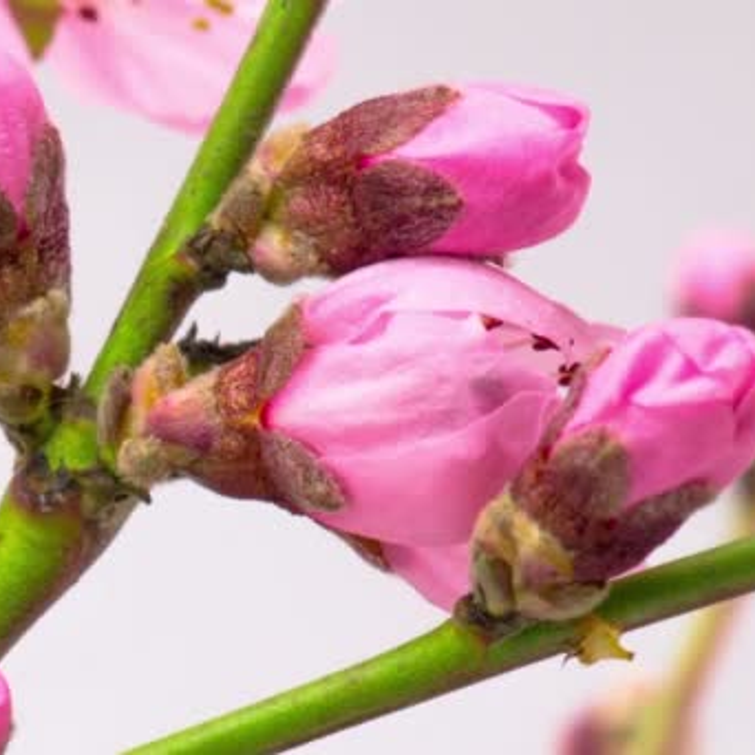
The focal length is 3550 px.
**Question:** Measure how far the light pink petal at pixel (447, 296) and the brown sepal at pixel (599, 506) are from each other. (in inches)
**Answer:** The light pink petal at pixel (447, 296) and the brown sepal at pixel (599, 506) are 0.3 in apart.

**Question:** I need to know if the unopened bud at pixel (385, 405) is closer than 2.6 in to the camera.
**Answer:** No.

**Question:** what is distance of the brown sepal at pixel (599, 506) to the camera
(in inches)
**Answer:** The brown sepal at pixel (599, 506) has a depth from the camera of 4.2 in.

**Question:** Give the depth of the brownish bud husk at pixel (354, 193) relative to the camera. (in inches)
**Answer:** The estimated depth of the brownish bud husk at pixel (354, 193) from the camera is 4.6 in.

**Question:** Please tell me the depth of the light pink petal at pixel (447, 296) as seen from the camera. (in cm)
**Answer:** Relative to the camera, the light pink petal at pixel (447, 296) sits at a depth of 11.2 cm.

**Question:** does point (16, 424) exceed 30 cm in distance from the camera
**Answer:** No.

